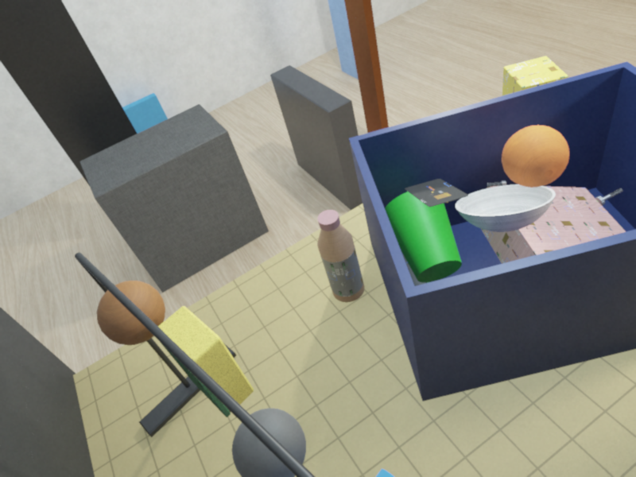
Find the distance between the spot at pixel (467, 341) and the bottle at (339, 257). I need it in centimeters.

22.1

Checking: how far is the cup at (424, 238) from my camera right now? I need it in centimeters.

63.8

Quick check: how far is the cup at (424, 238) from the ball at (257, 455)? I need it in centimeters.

38.4

